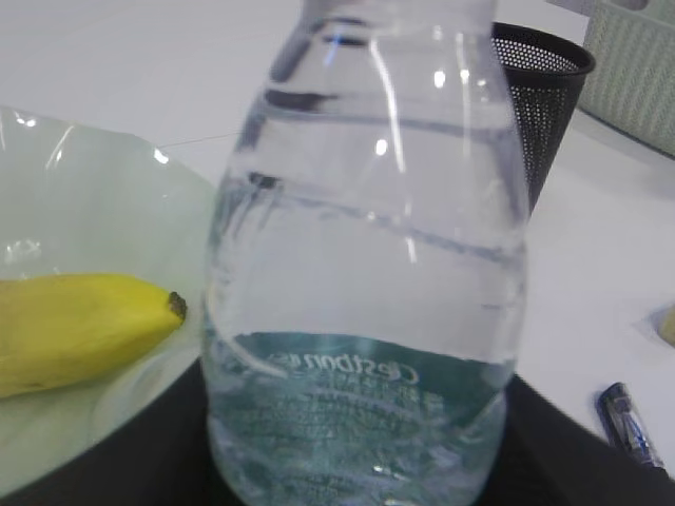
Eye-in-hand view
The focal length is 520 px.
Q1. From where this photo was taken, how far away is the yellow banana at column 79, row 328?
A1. 16.7 cm

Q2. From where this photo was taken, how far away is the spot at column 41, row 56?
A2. 44.6 cm

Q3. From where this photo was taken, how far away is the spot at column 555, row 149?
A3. 27.6 cm

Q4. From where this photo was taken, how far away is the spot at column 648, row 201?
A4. 36.8 cm

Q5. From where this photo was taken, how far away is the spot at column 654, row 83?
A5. 41.8 cm

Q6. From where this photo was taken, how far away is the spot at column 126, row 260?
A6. 23.3 cm

